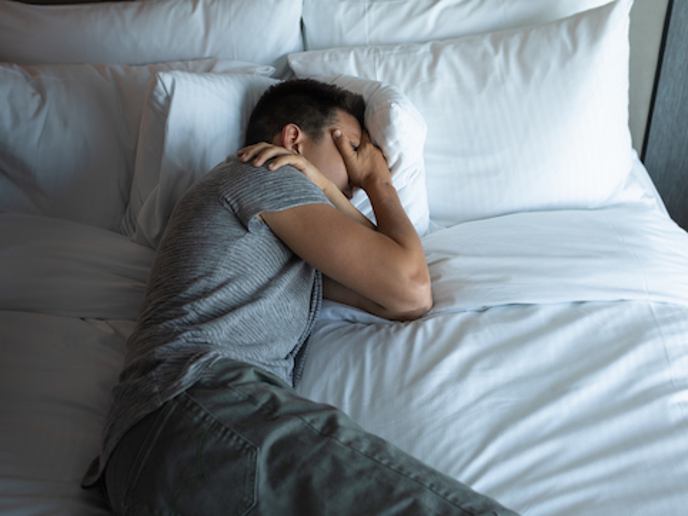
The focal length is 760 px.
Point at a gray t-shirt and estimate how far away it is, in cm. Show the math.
Location: (219, 294)
Edge pixels: (84, 485), (293, 168)
Apparent size = sqrt((293 - 84)^2 + (485 - 168)^2) = 380 px
Actual size ≈ 66.0 cm
Distance from the camera = focal length * actual size / apparent size = 760 * 66.0 / 380 = 132.0 cm
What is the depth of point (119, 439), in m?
1.161
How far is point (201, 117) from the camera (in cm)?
168.8
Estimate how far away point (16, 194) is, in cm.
180.6
